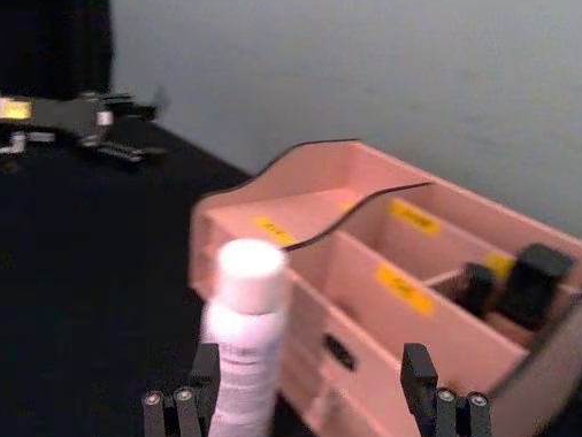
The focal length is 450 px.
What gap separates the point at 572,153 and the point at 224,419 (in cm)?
36.5

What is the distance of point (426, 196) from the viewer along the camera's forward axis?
409 millimetres

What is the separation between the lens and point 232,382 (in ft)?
0.777

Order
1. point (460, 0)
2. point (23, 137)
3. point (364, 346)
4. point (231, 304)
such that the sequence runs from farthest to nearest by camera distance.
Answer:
1. point (460, 0)
2. point (23, 137)
3. point (364, 346)
4. point (231, 304)

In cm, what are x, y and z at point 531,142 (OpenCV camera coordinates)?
(22.6, -7.2, 42.2)

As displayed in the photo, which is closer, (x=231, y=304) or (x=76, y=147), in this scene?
(x=231, y=304)

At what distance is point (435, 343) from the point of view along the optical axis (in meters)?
0.294

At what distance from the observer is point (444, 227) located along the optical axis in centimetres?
34.5

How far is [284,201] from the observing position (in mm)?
449

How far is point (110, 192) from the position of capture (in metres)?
0.608

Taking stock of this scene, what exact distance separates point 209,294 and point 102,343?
4.00 inches

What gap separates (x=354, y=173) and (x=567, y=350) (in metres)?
0.269

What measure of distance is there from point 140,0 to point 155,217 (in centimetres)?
54.9

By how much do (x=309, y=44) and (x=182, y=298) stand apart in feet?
1.219

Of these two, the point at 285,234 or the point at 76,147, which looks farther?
the point at 76,147

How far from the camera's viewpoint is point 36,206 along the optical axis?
1.779 ft

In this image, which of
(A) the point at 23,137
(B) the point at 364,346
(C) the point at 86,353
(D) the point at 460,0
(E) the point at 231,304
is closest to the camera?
(E) the point at 231,304

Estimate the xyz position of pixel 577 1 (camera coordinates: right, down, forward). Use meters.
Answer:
(0.239, -0.180, 0.371)

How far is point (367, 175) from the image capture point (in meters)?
0.475

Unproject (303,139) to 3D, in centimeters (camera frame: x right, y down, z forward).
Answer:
(1.7, -11.2, 64.2)

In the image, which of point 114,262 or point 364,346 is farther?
point 114,262

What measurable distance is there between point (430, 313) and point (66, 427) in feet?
0.806

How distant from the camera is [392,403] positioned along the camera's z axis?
25.3 cm
